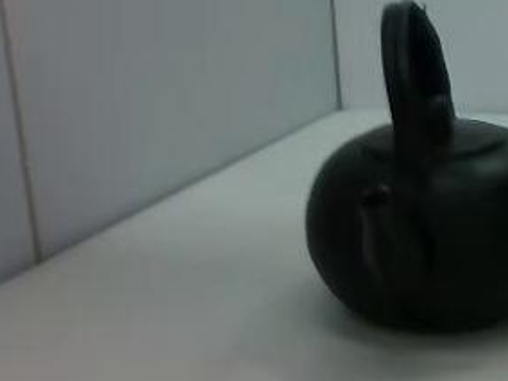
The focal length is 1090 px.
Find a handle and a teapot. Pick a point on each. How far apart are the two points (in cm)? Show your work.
Handle: at (415, 68), depth ≈ 51.3 cm
Teapot: at (439, 215), depth ≈ 49.1 cm
Difference across the image ≈ 6.8 cm
Depth difference = 51.3 − 49.1 = 2.2 cm
Straight-line distance = √(difference across the image² + depth difference²) = √(6.8² + 2.2²) = 7.1 cm
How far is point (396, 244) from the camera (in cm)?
47.9
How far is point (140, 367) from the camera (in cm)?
51.9
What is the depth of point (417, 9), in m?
0.527
